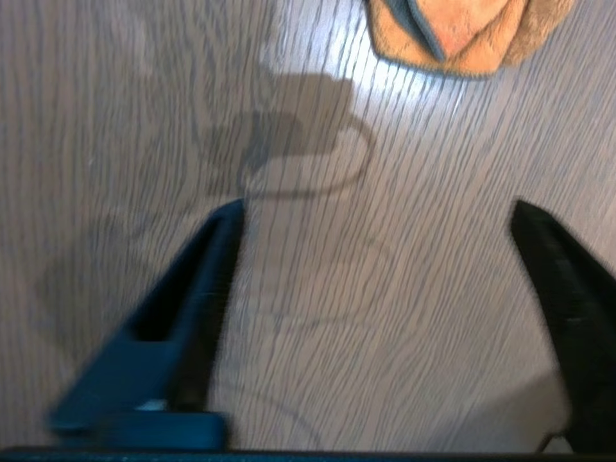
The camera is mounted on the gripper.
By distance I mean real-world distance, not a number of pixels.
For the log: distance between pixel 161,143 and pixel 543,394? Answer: 43.9 cm.
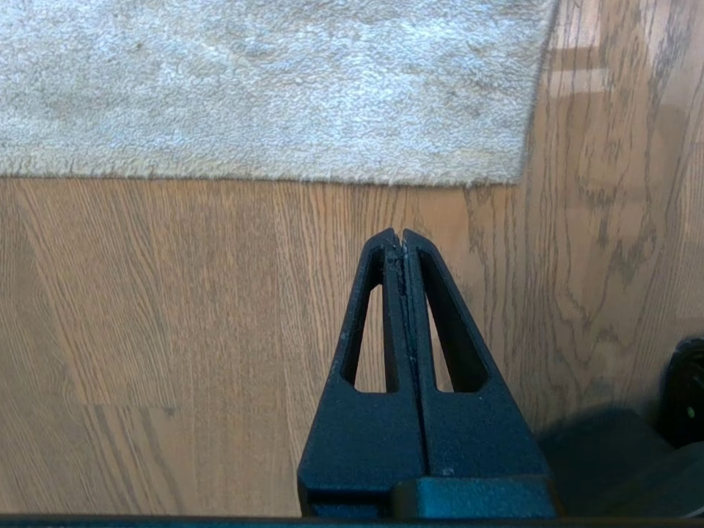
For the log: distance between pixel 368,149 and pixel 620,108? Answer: 22.9 cm.
